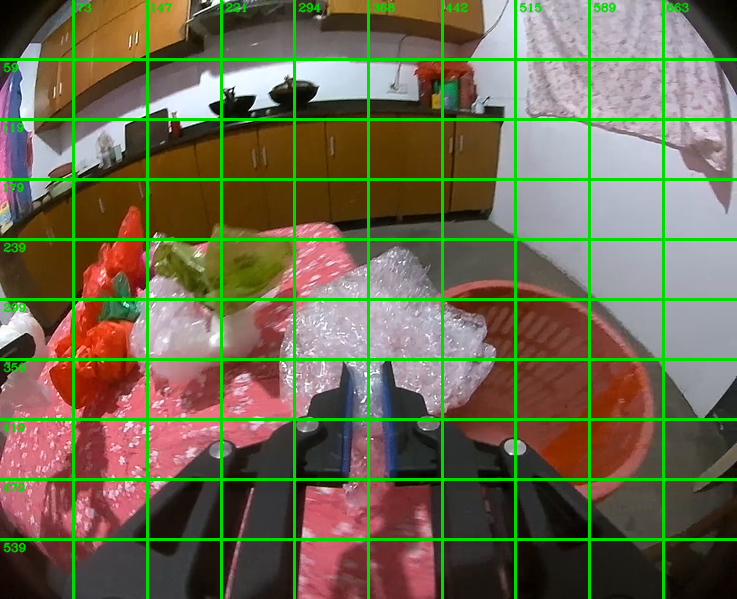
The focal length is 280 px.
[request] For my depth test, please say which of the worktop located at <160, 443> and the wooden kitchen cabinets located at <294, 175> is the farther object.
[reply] the wooden kitchen cabinets
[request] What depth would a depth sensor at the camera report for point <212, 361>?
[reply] 20.3 cm
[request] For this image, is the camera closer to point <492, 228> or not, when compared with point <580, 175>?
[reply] nope
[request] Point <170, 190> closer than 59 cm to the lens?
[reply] nope
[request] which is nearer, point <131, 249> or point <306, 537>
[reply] point <306, 537>
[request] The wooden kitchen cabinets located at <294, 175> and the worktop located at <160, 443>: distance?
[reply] 155.0 cm
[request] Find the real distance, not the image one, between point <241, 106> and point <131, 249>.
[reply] 158.1 cm
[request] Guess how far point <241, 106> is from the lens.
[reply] 128.2 cm
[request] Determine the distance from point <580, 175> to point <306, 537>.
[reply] 162.5 cm
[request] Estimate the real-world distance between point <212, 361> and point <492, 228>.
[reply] 193.7 cm
